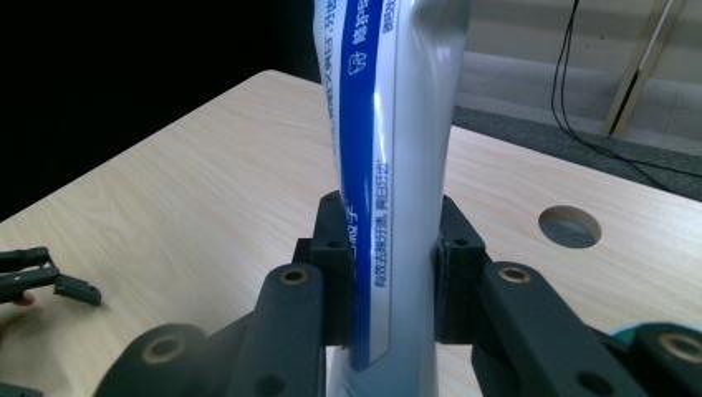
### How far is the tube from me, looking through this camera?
77 millimeters

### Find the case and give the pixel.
I can't spot any case.

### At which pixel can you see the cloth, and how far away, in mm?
I can't see the cloth here.

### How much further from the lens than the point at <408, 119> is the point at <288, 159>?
378 millimeters

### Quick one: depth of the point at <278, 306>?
63 millimeters

